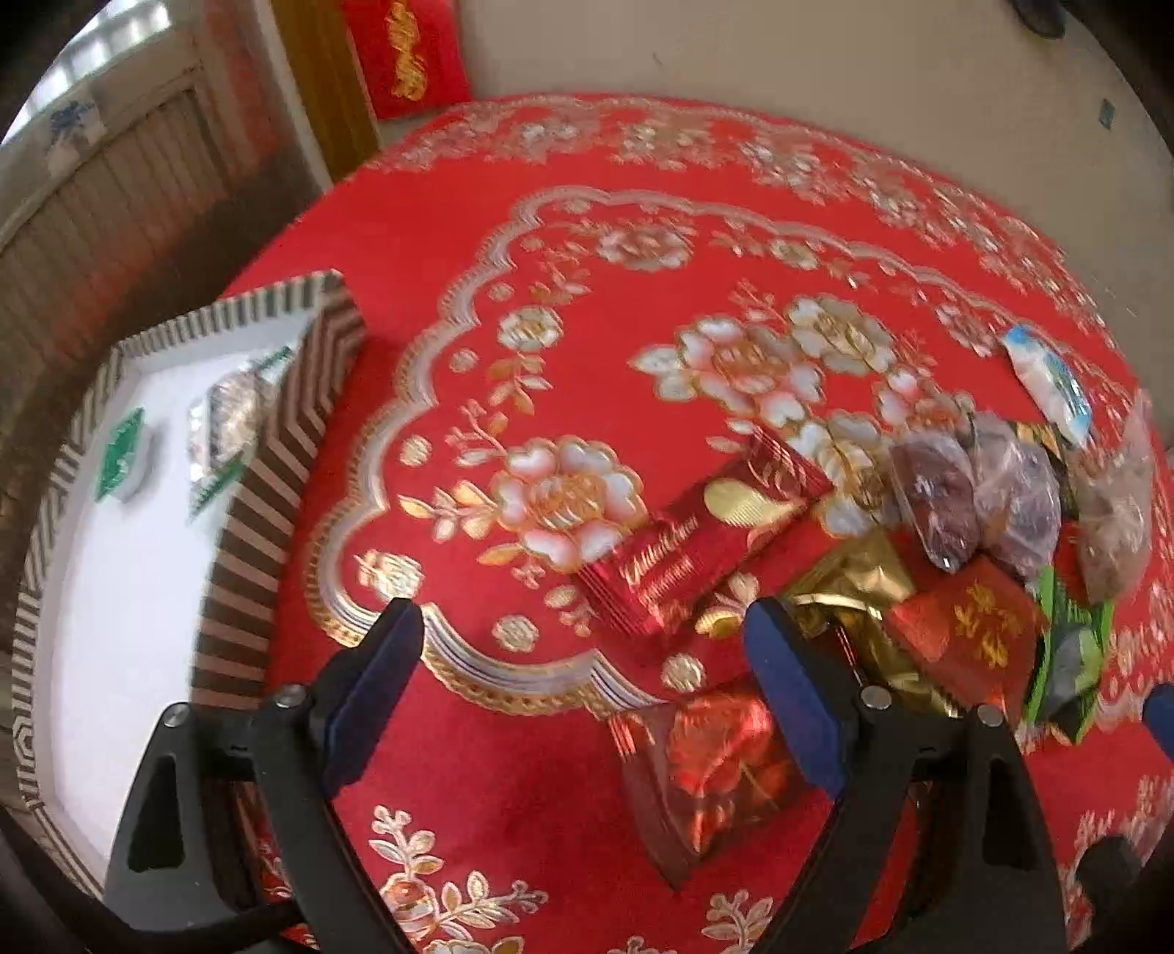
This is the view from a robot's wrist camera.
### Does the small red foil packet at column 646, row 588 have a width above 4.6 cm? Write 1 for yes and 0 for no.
0

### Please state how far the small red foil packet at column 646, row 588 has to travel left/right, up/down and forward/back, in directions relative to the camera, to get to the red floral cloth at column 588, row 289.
Left: 1.4 cm, up: 11.8 cm, forward: 7.2 cm

